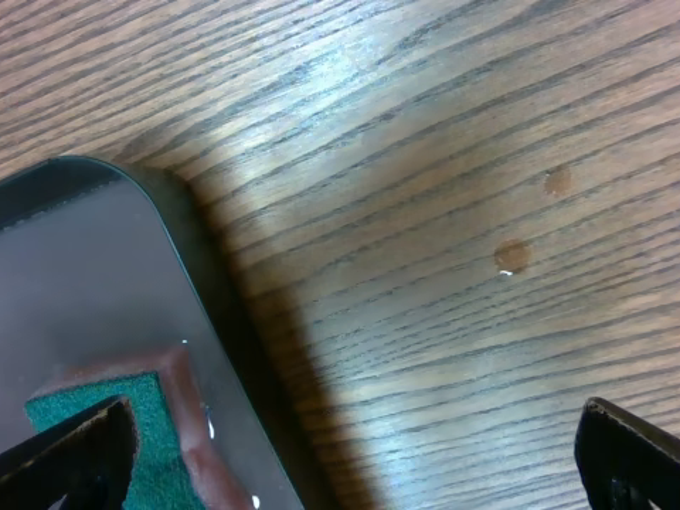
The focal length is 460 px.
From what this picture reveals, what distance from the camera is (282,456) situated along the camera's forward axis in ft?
0.521

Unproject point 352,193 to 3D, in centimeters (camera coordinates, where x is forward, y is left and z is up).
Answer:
(16.7, -0.5, 2.2)

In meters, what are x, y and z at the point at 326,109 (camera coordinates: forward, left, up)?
(0.160, 0.005, 0.051)

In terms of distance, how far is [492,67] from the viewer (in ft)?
0.495

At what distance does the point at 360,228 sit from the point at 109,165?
0.276 feet

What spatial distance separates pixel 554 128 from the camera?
0.154 meters

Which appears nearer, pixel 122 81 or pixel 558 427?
pixel 122 81

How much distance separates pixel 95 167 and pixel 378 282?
3.99 inches

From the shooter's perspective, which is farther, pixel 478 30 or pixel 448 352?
pixel 448 352

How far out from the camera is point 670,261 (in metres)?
0.162

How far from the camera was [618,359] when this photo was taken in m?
0.175

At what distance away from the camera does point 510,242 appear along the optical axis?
16.6 cm

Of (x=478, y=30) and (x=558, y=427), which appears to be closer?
(x=478, y=30)

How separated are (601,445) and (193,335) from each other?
0.148m

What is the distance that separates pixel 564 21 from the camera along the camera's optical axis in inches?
5.71

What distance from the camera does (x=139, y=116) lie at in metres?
0.167

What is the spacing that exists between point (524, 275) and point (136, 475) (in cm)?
16.3

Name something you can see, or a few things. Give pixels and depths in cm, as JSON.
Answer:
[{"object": "black tray", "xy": [33, 269], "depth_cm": 18.4}, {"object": "table", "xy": [288, 128], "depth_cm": 16.3}]
